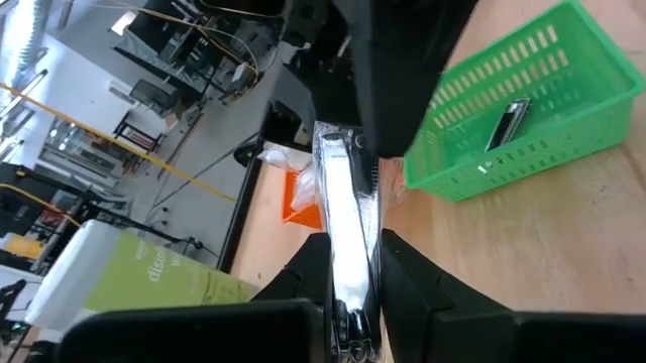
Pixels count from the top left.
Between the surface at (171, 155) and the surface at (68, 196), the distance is 101 inches.
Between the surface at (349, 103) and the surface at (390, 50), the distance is 2 inches.
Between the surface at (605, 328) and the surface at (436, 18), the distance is 4 inches.
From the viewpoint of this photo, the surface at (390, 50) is 4 inches away.
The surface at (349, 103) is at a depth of 6 inches.
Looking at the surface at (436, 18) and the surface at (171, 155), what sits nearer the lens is the surface at (436, 18).
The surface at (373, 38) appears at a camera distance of 4 inches.
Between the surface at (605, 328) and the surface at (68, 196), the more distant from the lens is the surface at (68, 196).
